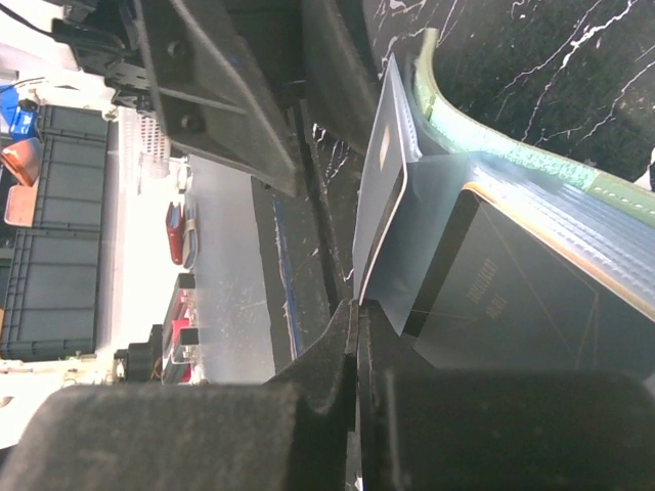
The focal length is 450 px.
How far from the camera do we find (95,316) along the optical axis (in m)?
2.206

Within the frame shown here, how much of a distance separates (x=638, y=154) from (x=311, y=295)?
265 millimetres

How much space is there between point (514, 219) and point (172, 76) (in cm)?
15.1

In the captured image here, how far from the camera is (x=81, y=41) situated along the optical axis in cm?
28.0

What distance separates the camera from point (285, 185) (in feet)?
0.525

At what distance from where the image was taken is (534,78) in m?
0.167

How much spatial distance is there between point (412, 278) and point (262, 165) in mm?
75

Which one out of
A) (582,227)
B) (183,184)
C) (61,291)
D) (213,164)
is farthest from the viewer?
(61,291)

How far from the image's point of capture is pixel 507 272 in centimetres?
11.0

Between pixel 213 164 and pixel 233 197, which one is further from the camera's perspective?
pixel 213 164

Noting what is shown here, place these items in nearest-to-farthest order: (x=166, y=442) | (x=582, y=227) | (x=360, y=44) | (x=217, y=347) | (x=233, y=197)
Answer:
(x=166, y=442) < (x=582, y=227) < (x=360, y=44) < (x=233, y=197) < (x=217, y=347)

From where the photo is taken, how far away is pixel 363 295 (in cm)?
13.2

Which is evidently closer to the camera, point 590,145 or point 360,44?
point 590,145

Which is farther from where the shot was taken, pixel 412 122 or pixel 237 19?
pixel 237 19

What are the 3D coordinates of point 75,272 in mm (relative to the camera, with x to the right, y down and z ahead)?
(-1227, 133, 2268)

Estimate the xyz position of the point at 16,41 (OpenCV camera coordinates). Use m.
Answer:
(-0.192, -0.127, 0.293)

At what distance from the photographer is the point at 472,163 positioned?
3.98 inches

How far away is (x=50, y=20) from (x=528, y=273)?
31.3 cm

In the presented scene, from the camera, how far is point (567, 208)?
92mm

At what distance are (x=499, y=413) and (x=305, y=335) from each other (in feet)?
1.137

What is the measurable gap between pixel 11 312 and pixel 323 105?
2.372 m

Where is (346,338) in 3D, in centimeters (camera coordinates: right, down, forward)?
(0.5, 2.1, 10.2)

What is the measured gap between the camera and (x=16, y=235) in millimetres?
2257
